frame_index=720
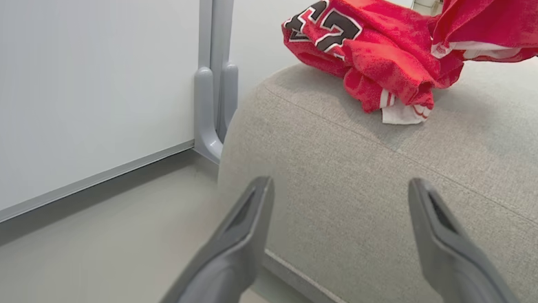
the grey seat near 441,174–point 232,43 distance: 0.547 meters
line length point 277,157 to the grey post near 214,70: 0.386 meters
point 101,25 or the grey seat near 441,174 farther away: point 101,25
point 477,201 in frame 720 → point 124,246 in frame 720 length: 0.553 meters
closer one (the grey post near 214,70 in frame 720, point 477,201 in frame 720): point 477,201 in frame 720
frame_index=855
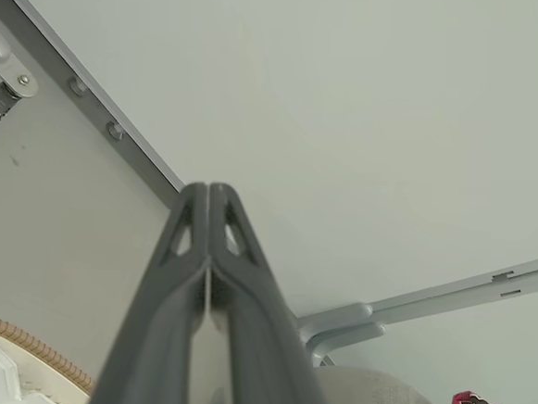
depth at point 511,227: 0.814 meters
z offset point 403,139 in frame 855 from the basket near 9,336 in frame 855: 0.354 meters
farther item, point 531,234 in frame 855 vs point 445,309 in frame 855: point 445,309 in frame 855
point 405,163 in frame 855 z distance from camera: 0.742 meters
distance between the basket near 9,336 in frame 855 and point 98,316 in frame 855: 0.285 meters
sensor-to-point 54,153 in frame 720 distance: 0.567 meters
